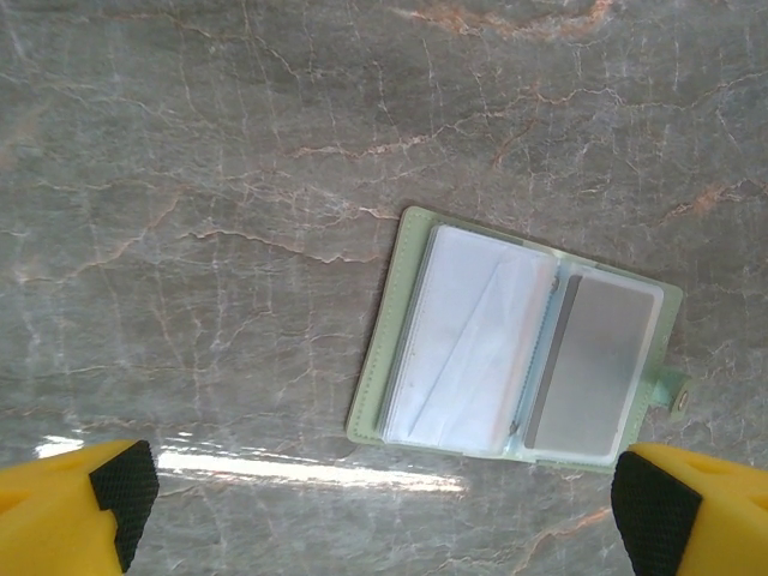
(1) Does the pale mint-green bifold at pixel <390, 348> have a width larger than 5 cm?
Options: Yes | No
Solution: Yes
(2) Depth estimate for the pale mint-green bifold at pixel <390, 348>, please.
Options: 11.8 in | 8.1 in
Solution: 8.1 in
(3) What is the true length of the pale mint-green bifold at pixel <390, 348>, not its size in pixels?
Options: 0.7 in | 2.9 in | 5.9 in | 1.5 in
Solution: 5.9 in
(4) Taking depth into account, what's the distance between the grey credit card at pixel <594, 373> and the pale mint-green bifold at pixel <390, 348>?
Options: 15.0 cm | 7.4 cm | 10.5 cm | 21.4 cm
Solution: 10.5 cm
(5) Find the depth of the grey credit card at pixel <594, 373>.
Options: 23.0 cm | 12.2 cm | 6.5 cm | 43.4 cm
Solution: 23.0 cm
